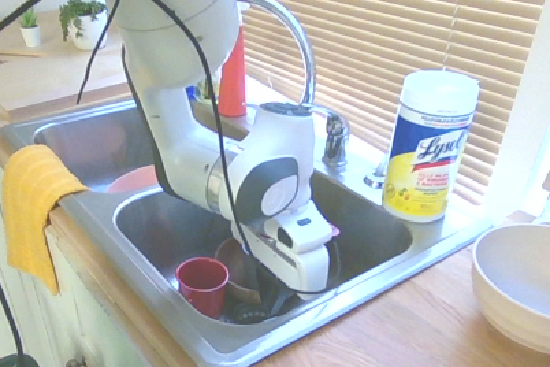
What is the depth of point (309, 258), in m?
0.725
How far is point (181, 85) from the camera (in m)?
0.501
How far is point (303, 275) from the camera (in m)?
0.734
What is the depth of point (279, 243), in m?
0.748
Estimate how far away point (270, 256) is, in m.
0.804
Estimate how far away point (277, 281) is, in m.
0.824
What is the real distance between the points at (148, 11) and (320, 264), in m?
0.419
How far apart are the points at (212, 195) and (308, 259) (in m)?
0.167
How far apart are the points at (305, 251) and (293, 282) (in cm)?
6.3
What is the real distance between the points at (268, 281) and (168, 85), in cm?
42.6
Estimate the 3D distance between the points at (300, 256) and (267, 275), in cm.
13.6
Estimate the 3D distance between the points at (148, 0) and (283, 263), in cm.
44.1
